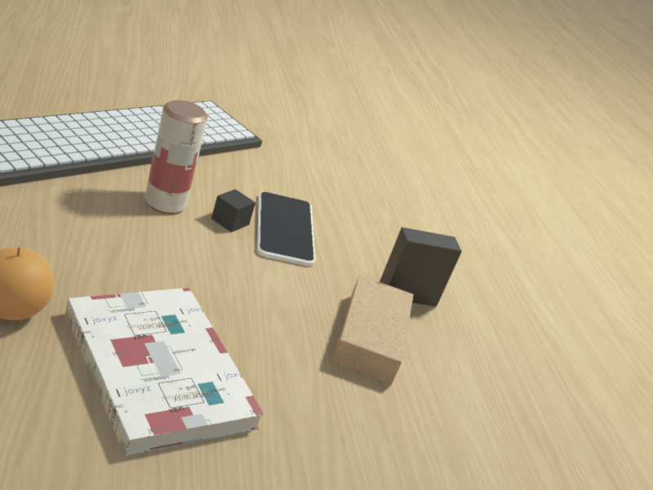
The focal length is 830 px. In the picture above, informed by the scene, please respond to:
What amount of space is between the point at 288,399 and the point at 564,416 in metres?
0.323

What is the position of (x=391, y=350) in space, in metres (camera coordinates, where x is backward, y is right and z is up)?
(-0.877, 0.068, -0.112)

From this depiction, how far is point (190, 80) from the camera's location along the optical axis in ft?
4.569

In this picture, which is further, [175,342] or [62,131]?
[62,131]

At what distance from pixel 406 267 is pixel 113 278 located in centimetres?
34.1

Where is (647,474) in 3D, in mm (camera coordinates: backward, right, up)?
(-885, 342, -244)

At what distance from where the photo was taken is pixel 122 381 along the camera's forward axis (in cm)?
74.5

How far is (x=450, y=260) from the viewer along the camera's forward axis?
3.272ft

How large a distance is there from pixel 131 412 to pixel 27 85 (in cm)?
67.2

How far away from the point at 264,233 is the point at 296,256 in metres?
0.055

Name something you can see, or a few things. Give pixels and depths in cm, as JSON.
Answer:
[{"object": "box", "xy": [421, 265], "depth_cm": 99.5}, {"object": "keyboard", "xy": [102, 141], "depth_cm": 109.9}, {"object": "book", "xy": [161, 369], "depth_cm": 77.3}]

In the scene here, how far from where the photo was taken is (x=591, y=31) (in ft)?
8.605

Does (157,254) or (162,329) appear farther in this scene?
(157,254)

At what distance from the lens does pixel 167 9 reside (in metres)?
1.648

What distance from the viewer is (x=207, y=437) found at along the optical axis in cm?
74.5

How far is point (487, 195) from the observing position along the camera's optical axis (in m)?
1.358

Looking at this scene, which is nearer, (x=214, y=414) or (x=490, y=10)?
(x=214, y=414)

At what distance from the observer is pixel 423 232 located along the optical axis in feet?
3.286
